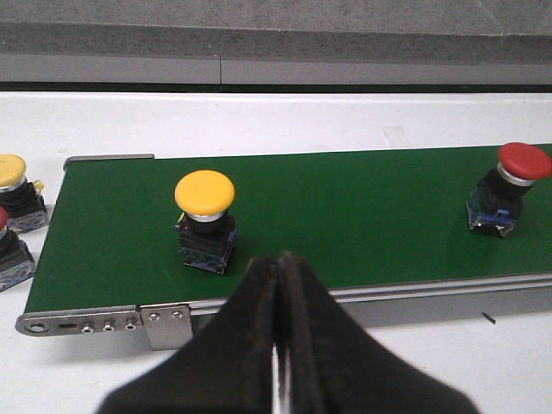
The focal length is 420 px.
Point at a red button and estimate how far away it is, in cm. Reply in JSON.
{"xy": [526, 161], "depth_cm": 31.9}
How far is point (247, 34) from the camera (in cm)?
52.6
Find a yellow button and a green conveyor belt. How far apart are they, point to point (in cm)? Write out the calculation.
Yellow button: pixel (205, 191), depth ≈ 27.7 cm
Green conveyor belt: pixel (374, 217), depth ≈ 36.4 cm
Difference across the image ≈ 13.3 cm
Depth difference = 36.4 - 27.7 = 8.7 cm
Distance = √(difference across the image² + depth difference²) = √(13.3² + 8.7²) = 15.9 cm
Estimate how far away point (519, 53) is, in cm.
58.0
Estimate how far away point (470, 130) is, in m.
0.571
